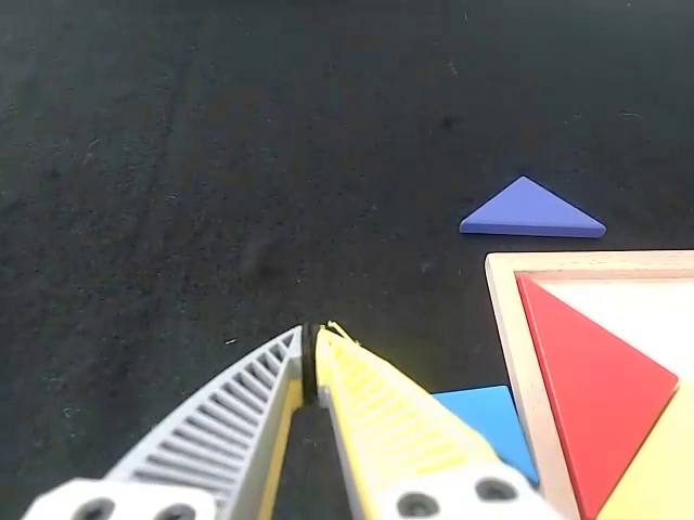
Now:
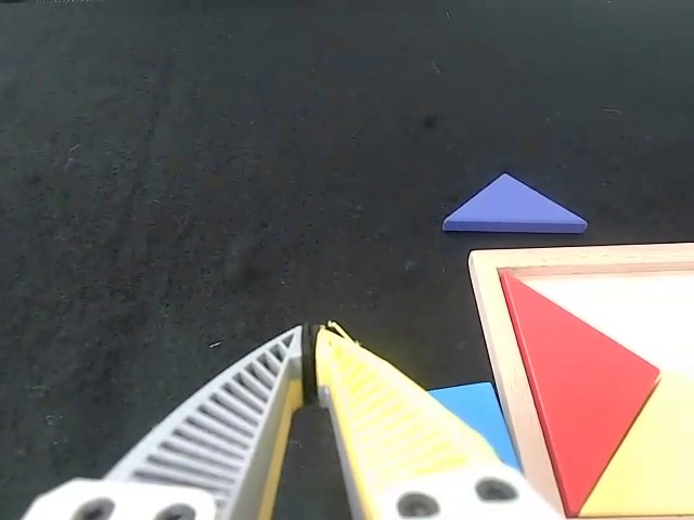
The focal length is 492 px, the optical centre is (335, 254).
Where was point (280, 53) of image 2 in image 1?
[297, 52]
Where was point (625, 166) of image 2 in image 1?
[644, 171]
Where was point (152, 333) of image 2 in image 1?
[168, 328]
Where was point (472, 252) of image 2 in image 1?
[488, 255]
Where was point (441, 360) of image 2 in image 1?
[457, 362]
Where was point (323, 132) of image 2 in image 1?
[340, 132]
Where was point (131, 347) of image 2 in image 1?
[148, 342]
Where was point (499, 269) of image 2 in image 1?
[516, 272]
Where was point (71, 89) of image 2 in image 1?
[90, 84]
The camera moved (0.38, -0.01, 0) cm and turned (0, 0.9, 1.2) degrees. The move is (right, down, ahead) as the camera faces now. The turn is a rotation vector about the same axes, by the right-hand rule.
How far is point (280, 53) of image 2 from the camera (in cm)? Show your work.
Same point in image 1: (297, 52)
Lens distortion: small
Corrected for the turn = (297, 52) rotated by (0, -0.9, -1.2) degrees = (285, 53)
Parallax in x = 285 - 280 = 5 px, too small to triangulate
Estimated depth: about 32.6 cm
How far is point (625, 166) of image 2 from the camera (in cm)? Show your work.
Same point in image 1: (644, 171)
Lens distortion: small
Corrected for the turn = (644, 171) rotated by (0, -0.9, -1.2) degrees = (632, 165)
Parallax in x = 632 - 625 = 7 px, too small to triangulate
Estimated depth: about 26.1 cm
